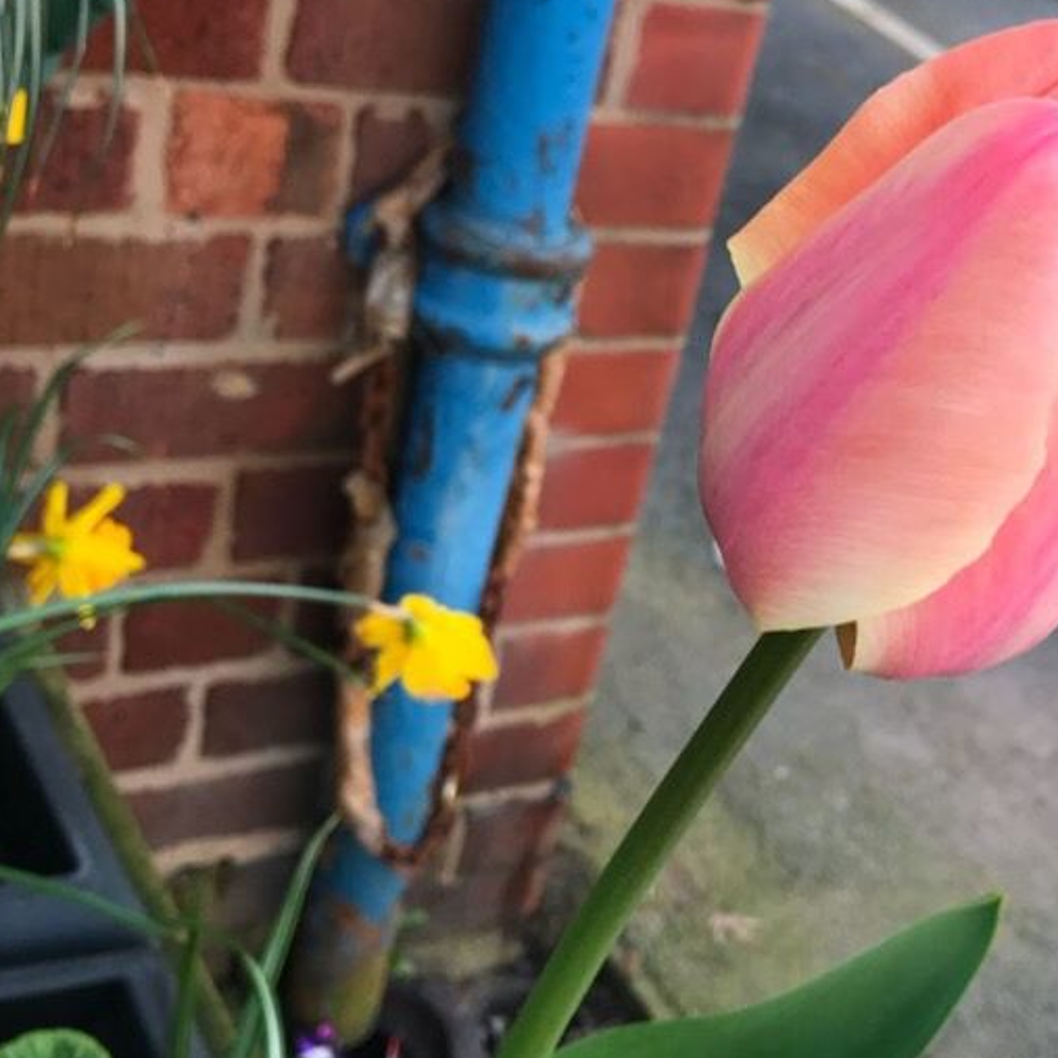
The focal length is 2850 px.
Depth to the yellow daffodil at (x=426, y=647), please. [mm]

959mm or so.

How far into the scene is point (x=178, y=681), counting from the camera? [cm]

Its depth is about 118.2cm.

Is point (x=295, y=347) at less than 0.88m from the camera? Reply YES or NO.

NO

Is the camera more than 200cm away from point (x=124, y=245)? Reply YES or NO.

NO

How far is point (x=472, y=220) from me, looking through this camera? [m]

Close to 1.052m.

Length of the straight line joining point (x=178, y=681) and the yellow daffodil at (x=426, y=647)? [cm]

~25.8cm

